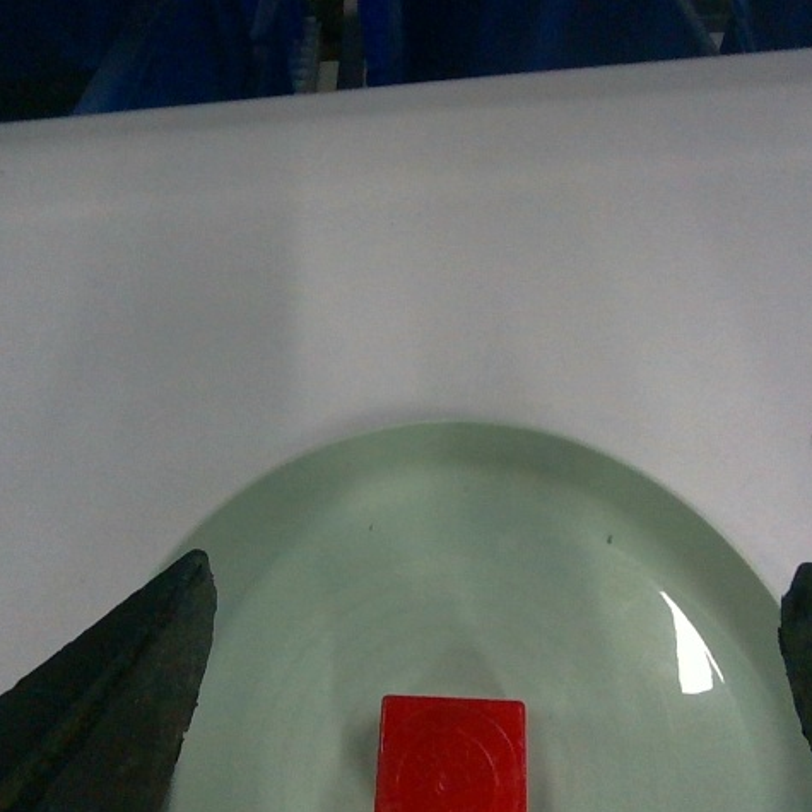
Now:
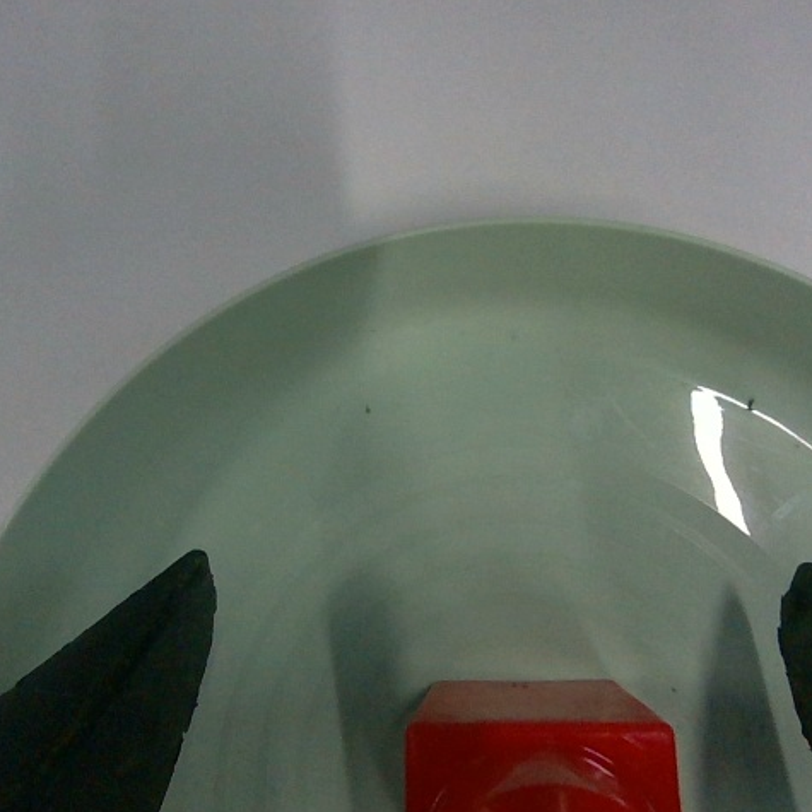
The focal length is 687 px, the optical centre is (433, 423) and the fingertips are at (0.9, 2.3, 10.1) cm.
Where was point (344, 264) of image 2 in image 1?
[359, 440]
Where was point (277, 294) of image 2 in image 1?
[316, 455]
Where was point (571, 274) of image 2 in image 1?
[500, 454]
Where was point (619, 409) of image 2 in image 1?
[528, 538]
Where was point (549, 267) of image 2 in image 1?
[487, 449]
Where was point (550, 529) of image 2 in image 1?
[479, 610]
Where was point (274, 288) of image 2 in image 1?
[315, 451]
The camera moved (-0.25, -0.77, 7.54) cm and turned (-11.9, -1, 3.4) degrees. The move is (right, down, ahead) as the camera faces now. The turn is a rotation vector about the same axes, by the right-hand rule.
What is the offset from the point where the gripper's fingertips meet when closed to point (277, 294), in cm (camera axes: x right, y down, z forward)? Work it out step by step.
Same point in image 1: (316, 455)
Lens distortion: small
Without the rotation = (316, 455) rotated by (11.9, 1, -3.4) degrees = (325, 318)
Shift in x = 325 - 277 = 48 px
Pixels from centre = 325 - 433 = -108 px
Depth = (focal length × move right - pixels from centre × move ahead) / shift = (687 × (-0.25) - (-108) × 7.54) / 48 = (-171.75 - (-814.32)) / 48 = 642.57 / 48 = 13.4 cm
Right of the camera = (x - centre x) × depth / focal length = (277 - 433) × 13.4 / 687 = -3.0 cm
Down from the camera = (y - centre y) × depth / focal length = (294 - 423) × 13.4 / 687 = -2.5 cm
From the fingertips = (right, down, depth) - fingertips = (-3.0, -2.5, 13.4) - (0.9, 2.3, 10.1) = (-3.9, -4.8, 3.3) cm
Would closing now pinch that exact spot? no
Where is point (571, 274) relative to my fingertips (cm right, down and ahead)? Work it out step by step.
Same point in image 1: (500, 454)
Lens distortion: small
Without the rotation = (500, 454) rotated by (11.9, 1, -3.4) degrees = (511, 306)
Shift in x = 511 - 571 = -60 px
Pixels from centre = 511 - 433 = 78 px
Depth = (focal length × move right - pixels from centre × move ahead) / shift = (687 × (-0.25) - 78 × 7.54) / (-60) = (-171.75 - 588.12) / (-60) = -759.87 / (-60) = 12.7 cm
Right of the camera = (x - centre x) × depth / focal length = (571 - 433) × 12.7 / 687 = 2.6 cm
Down from the camera = (y - centre y) × depth / focal length = (274 - 423) × 12.7 / 687 = -2.8 cm
From the fingertips = (right, down, depth) - fingertips = (2.6, -2.8, 12.7) - (0.9, 2.3, 10.1) = (1.7, -5.1, 2.6) cm
Would closing now pinch that exact spot? no
